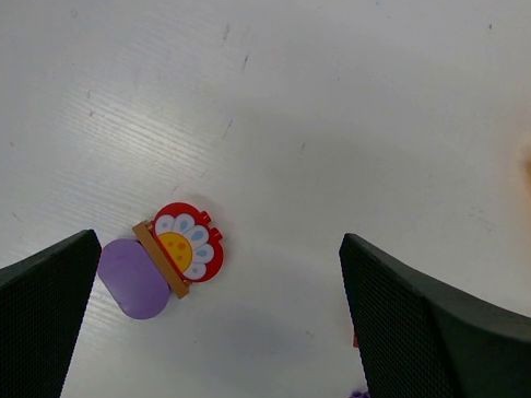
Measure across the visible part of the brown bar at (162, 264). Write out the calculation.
Physical span ≈ 6.3 cm
Opposite edges: (138, 223), (182, 296)
Span in the image = √((182 - 138)² + (296 - 223)²) = 85 px
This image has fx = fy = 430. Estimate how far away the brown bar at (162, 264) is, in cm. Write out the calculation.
Depth = focal length · physical span / span in the image = 430 · 6.3 / 85 = 31.9 cm
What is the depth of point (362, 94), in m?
0.367
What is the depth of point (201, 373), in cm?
34.7
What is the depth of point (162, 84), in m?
0.350
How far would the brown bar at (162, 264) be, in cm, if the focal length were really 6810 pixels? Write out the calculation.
Depth = focal length · physical span / span in the image = 6810 · 6.3 / 85 = 504.7 cm
